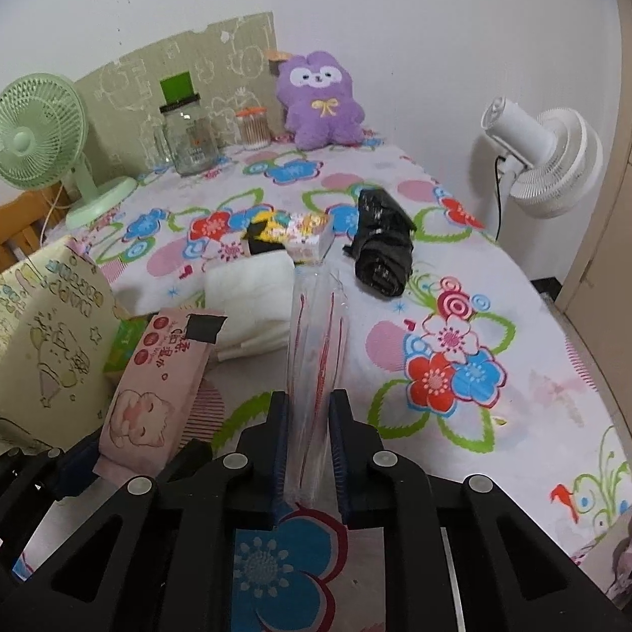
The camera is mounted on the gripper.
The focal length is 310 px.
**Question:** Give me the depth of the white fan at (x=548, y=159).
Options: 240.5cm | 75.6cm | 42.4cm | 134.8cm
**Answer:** 42.4cm

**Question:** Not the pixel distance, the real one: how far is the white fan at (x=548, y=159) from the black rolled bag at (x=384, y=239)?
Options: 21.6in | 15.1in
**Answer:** 21.6in

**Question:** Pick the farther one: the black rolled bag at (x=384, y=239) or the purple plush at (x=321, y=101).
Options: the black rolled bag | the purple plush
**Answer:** the purple plush

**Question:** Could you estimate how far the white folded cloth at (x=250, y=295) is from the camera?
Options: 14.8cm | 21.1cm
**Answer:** 21.1cm

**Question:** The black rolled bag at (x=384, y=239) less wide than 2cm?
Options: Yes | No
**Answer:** No

